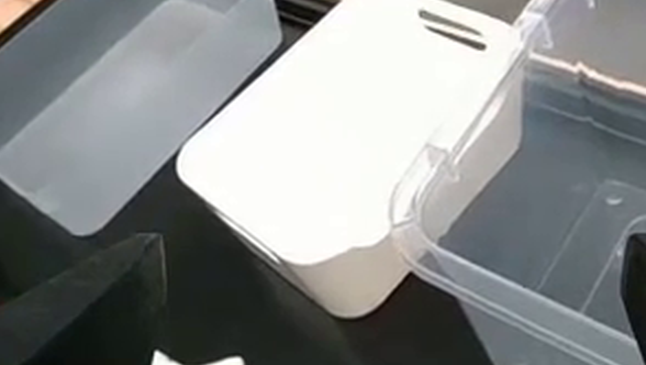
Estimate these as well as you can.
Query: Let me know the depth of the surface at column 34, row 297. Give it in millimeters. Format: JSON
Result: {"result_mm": 85}
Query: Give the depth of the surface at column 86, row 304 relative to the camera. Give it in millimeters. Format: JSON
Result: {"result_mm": 83}
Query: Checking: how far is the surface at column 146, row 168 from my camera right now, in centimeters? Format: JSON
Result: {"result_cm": 55}
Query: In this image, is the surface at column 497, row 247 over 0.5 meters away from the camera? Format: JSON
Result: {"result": false}
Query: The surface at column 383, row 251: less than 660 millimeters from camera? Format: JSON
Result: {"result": true}
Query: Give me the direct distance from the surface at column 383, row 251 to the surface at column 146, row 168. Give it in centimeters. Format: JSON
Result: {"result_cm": 23}
